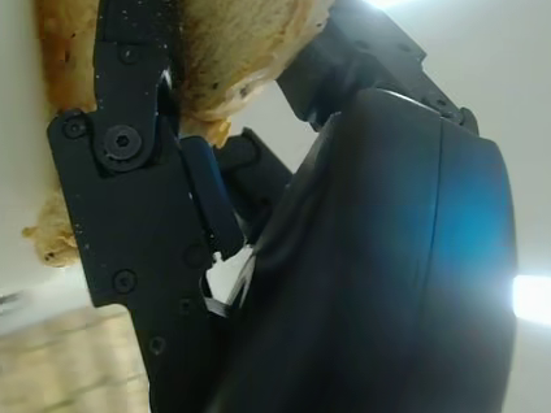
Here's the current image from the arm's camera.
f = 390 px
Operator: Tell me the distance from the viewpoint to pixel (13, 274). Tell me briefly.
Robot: Pixel (13, 274) appears at a camera distance of 126 mm.
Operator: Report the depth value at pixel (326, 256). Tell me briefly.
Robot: Along the camera's viewing axis, pixel (326, 256) is 62 mm out.
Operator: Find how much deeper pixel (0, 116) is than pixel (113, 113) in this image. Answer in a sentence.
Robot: The difference in camera distance, pixel (0, 116) minus pixel (113, 113), is 22 mm.
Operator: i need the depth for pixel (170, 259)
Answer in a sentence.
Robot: From where the picture was taken, pixel (170, 259) is about 73 mm away.
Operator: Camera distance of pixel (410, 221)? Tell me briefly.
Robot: Judging by eye, pixel (410, 221) is 65 mm from the camera.
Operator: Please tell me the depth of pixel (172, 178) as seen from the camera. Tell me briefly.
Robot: Pixel (172, 178) appears at a camera distance of 74 mm.
